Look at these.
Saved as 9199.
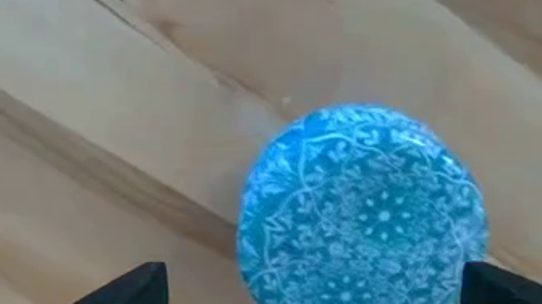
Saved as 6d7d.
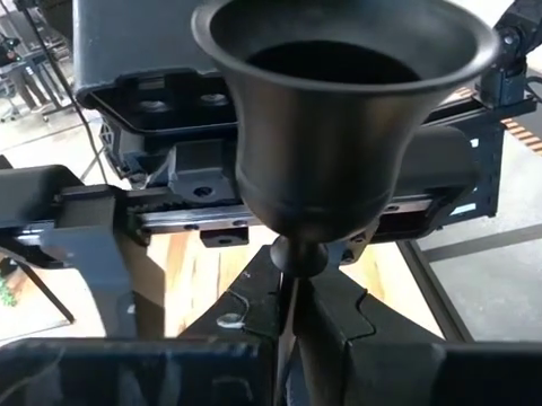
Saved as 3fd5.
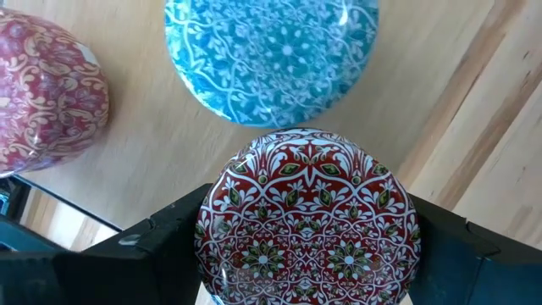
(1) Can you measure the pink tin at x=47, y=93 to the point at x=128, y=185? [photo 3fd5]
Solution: 5.3 cm
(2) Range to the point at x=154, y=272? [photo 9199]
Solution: 9.6 cm
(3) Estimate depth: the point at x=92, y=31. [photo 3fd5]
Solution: 12.4 cm
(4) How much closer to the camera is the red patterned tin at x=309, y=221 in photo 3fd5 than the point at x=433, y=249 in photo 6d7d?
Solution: 163.4 cm
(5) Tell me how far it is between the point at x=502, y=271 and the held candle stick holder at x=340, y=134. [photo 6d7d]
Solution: 174.1 cm
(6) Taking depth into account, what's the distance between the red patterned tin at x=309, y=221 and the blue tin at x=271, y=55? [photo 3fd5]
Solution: 4.4 cm
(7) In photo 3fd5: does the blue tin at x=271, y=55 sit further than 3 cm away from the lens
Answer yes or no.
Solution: Yes
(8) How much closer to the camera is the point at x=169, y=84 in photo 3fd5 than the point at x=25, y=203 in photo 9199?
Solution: 4.8 cm
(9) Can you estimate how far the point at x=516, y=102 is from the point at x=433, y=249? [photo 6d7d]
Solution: 120.9 cm
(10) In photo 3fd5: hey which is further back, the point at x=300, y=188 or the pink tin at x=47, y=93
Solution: The pink tin at x=47, y=93
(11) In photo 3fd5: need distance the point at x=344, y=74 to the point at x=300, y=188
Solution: 3.3 cm
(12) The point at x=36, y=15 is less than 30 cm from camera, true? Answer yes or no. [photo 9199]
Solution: Yes
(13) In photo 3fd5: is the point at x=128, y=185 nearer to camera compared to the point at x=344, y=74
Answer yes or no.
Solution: No
